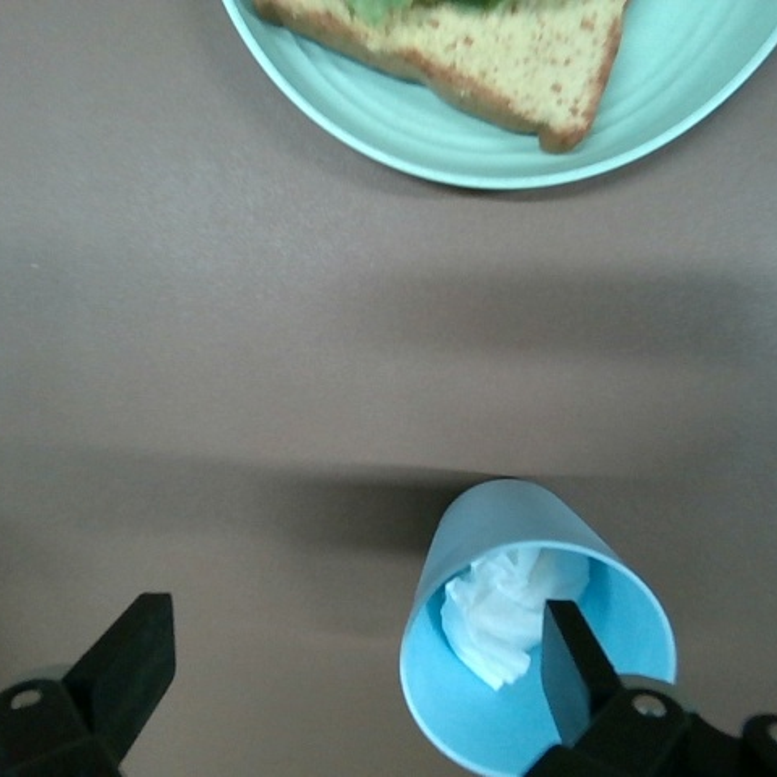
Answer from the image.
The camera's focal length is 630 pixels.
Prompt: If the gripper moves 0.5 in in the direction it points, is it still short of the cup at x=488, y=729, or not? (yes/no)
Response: yes

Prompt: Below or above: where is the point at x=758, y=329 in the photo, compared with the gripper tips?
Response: The point at x=758, y=329 appears above the gripper tips in the photo.

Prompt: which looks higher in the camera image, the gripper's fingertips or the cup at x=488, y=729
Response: In the camera image, the gripper's fingertips appear higher than the cup at x=488, y=729.

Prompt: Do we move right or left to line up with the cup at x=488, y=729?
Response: From what I can see, right.

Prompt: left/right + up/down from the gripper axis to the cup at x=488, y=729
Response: Move 1.5 in to the right and 1.9 in down.

